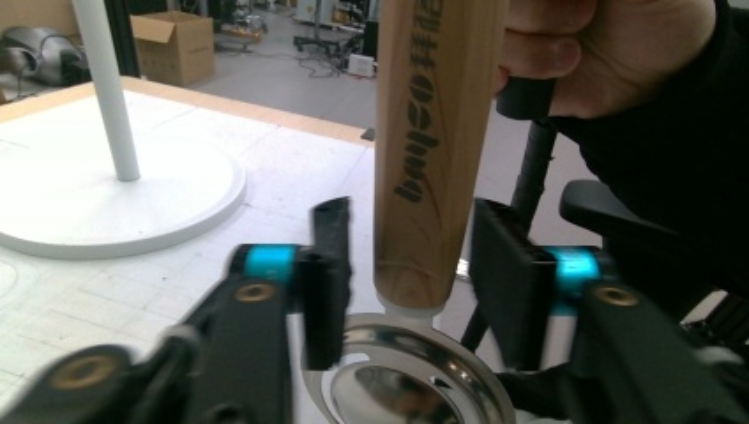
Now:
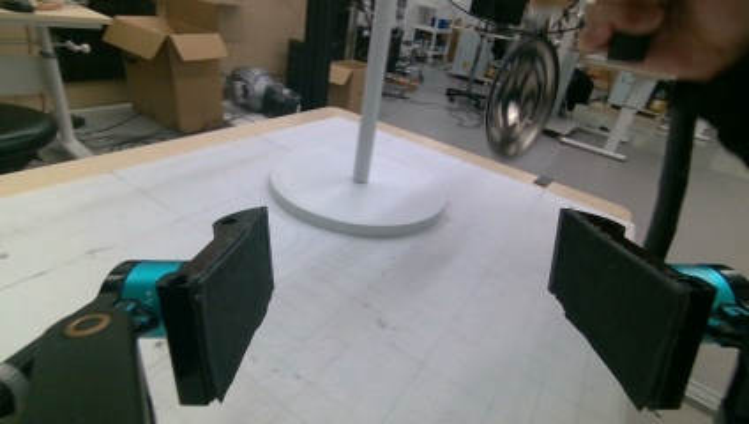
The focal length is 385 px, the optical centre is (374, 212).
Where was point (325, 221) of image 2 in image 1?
[61, 249]
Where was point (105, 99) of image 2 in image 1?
out of view
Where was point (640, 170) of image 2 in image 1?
hidden
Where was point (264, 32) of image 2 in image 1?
out of view
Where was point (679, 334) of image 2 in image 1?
on the gripper
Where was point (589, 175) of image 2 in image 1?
hidden
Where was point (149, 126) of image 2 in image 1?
out of view
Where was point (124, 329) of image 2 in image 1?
on the gripper
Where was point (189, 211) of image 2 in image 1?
out of view
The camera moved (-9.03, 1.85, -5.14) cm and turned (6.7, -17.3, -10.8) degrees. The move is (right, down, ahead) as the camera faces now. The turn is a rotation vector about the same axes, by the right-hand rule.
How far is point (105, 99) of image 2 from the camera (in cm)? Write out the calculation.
Match in image 1: out of view, so can't triangulate
Depth ≈ 229.2 cm
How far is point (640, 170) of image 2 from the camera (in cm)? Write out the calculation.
Match in image 1: hidden, so can't triangulate
Depth ≈ 286.9 cm
